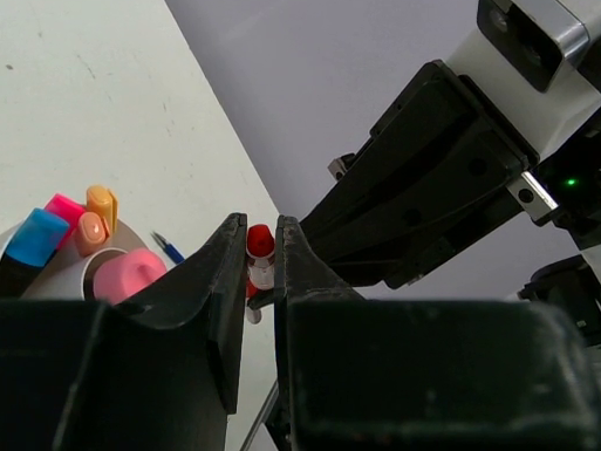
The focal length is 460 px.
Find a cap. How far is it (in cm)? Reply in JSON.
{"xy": [122, 275], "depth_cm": 28.5}
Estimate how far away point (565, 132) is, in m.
0.18
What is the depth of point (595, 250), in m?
0.35
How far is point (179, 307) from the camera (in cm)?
7.5
